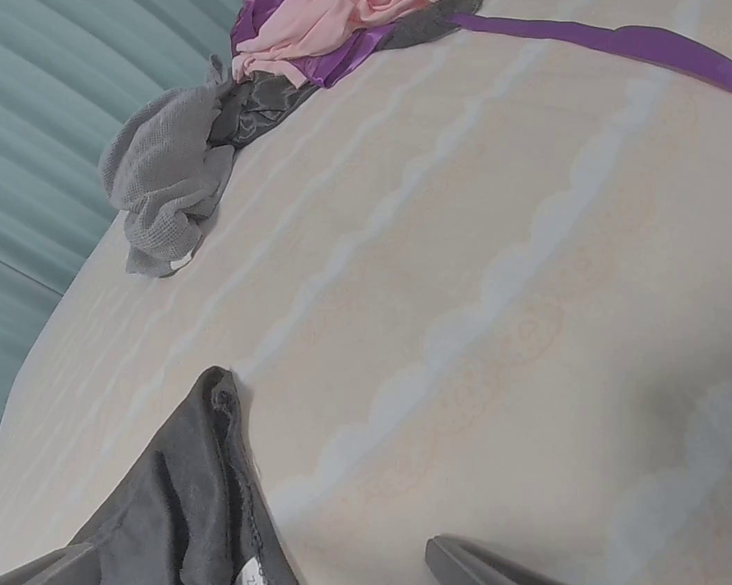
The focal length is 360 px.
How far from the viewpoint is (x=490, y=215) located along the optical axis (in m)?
0.145

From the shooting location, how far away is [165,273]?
1.013ft

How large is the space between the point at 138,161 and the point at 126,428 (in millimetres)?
255

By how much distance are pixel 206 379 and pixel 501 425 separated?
0.131 meters

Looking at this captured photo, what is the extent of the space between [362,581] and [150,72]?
5.299 feet

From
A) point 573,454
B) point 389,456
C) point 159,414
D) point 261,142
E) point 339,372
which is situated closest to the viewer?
point 573,454

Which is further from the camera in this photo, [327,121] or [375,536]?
[327,121]

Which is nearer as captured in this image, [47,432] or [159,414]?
[159,414]

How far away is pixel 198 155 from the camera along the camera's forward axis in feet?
1.191

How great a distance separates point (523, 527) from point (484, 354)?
0.051 m

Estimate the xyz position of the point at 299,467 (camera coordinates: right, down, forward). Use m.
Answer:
(-0.022, 0.064, 0.121)

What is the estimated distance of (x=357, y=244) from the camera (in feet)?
0.585

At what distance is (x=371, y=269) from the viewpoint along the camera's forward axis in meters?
0.163

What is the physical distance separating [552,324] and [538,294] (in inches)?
0.45

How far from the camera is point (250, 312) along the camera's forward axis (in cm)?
19.7

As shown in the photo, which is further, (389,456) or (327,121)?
(327,121)

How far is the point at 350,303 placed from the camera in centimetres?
15.8

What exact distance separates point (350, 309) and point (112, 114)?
151.6cm

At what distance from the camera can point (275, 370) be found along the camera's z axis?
158mm

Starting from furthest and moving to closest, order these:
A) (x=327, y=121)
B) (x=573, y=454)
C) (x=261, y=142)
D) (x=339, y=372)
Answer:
(x=261, y=142), (x=327, y=121), (x=339, y=372), (x=573, y=454)

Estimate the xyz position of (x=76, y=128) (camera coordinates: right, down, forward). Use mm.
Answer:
(-1031, -701, 1061)

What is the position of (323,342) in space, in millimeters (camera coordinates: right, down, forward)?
(-18, 21, 153)

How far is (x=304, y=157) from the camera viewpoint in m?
0.276
